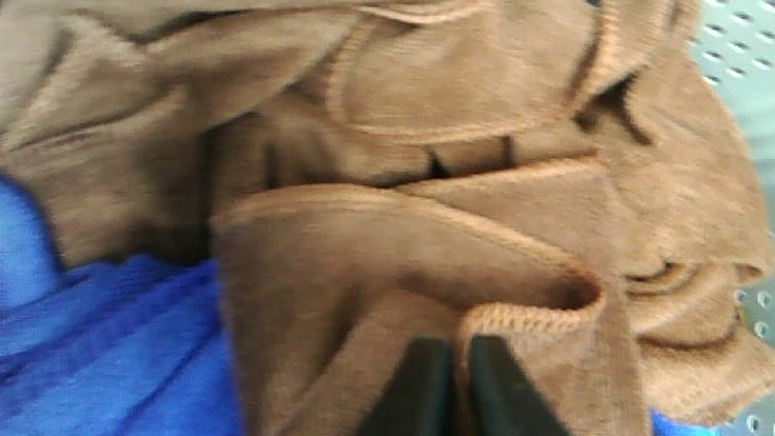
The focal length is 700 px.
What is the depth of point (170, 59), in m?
0.16
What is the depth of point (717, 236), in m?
0.20
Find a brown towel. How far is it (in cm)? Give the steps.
Location: (426, 145)
Edge pixels: (56, 239), (743, 143)
Span in pixels = sqrt((743 - 56)^2 + (239 - 143)^2) = 694 px
True span ≈ 18.5 cm
Distance = focal length * true span / span in pixels = 700 * 18.5 / 694 = 18.7 cm
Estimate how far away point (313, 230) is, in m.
0.15
